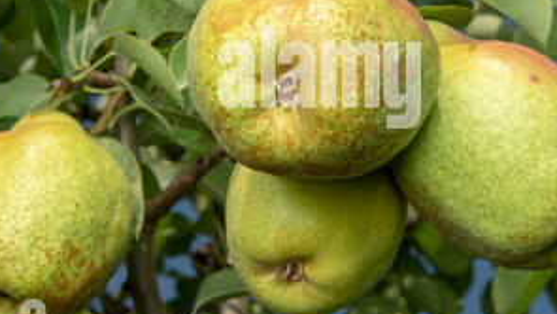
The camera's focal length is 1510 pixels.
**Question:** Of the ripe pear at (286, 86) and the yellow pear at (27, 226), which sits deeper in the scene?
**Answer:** the yellow pear

